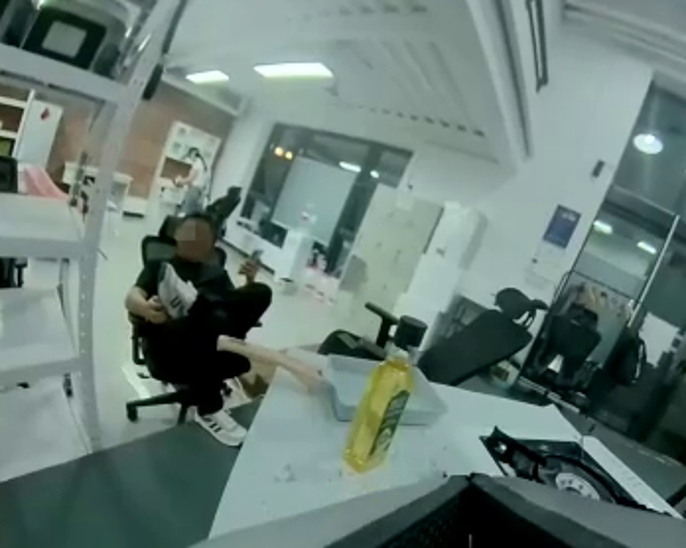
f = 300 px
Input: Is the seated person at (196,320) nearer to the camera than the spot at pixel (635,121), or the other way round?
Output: seated person at (196,320)
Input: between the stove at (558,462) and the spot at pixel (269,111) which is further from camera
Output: spot at pixel (269,111)
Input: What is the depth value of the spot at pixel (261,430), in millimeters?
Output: 370
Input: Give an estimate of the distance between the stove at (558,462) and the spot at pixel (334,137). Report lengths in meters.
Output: 5.445
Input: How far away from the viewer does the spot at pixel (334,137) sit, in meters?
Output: 5.079
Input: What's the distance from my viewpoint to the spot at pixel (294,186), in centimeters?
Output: 541.1
